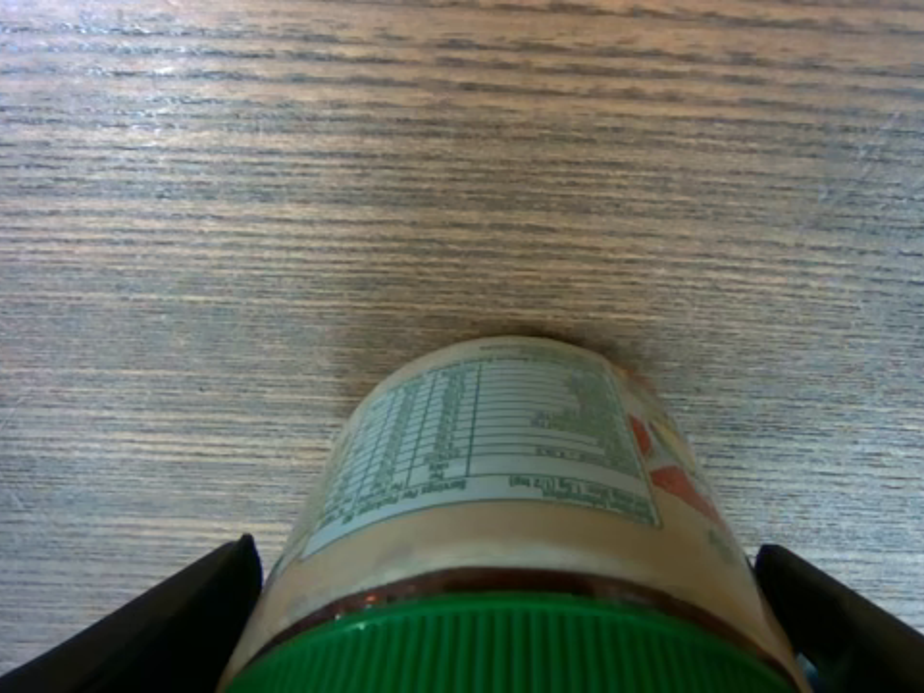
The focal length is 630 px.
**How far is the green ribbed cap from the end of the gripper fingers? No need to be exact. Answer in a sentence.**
The green ribbed cap is located 0.04 m from the end effector's fingertips.

